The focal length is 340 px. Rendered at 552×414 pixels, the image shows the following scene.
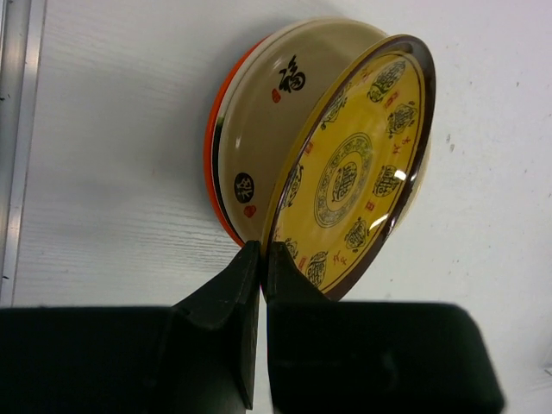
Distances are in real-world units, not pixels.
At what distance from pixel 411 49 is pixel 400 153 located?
0.215 feet

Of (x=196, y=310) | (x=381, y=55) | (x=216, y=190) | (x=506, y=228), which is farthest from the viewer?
(x=506, y=228)

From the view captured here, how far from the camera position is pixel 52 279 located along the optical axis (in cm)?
18.4

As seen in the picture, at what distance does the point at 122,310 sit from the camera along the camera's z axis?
34 mm

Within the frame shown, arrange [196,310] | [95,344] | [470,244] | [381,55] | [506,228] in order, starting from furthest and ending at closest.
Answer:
[506,228]
[470,244]
[381,55]
[196,310]
[95,344]

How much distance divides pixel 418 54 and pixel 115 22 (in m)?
0.15

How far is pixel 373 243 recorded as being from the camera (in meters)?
0.23

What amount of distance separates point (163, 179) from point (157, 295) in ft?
0.25

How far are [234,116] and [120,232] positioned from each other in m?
0.10

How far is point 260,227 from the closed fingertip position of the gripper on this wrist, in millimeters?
35

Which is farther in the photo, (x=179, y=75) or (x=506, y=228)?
(x=506, y=228)

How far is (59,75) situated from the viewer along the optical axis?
159 millimetres

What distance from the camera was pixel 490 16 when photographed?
273 millimetres

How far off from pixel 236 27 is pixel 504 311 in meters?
0.47

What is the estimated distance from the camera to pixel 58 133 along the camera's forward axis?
0.544ft

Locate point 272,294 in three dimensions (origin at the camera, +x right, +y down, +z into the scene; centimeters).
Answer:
(-0.1, 2.1, 8.6)

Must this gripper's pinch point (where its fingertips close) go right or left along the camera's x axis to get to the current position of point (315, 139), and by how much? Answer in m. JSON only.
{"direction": "right", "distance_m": 0.024}

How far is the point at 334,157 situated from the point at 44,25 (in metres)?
0.15

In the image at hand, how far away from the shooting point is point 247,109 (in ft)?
0.54

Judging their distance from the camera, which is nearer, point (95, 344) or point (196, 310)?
point (95, 344)

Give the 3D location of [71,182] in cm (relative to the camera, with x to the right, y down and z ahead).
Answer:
(-10.8, -1.5, 17.5)

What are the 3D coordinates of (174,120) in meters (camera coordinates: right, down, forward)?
(-0.058, -0.051, 0.188)

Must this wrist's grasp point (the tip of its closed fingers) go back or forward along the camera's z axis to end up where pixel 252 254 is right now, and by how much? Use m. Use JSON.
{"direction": "back", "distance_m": 0.027}

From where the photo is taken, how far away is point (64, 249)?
0.599 ft

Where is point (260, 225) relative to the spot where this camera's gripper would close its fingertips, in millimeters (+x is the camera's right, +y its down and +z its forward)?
(-4, -9, 34)

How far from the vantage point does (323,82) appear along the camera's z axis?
174 millimetres

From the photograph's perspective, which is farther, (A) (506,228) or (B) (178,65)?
(A) (506,228)
